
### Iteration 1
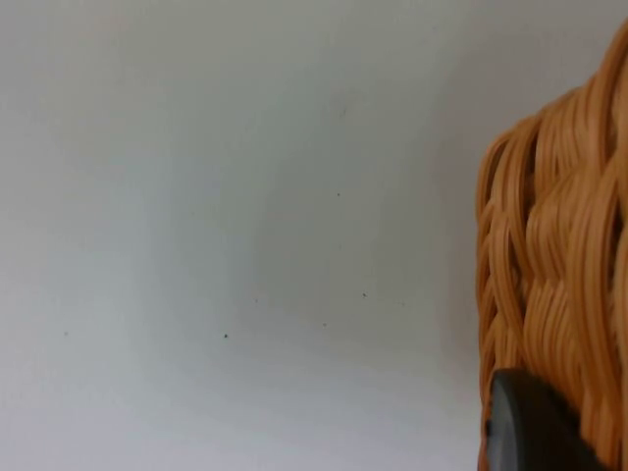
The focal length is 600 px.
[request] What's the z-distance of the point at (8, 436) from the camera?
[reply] Approximately 20.1cm
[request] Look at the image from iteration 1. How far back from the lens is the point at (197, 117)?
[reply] Approximately 21.3cm

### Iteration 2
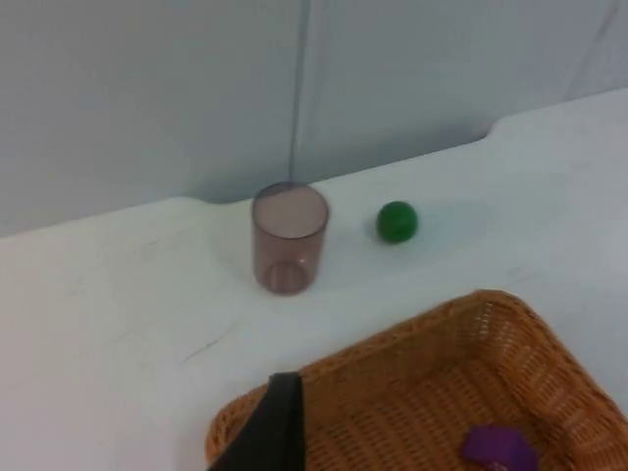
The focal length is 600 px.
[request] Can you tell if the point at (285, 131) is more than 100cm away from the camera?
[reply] No
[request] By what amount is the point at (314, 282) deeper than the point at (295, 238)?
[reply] Approximately 8.8cm
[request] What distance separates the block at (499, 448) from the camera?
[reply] Approximately 47.7cm
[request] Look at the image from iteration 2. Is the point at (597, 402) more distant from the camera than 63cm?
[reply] No
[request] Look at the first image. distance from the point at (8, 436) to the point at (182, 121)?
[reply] Approximately 12.0cm
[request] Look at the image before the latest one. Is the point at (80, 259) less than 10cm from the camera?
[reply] No
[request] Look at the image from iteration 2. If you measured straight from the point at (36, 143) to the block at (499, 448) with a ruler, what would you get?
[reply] Approximately 48.8cm
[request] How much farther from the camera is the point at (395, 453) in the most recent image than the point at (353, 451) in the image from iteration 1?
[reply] 24.9cm
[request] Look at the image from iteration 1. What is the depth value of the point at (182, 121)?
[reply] Approximately 21.2cm
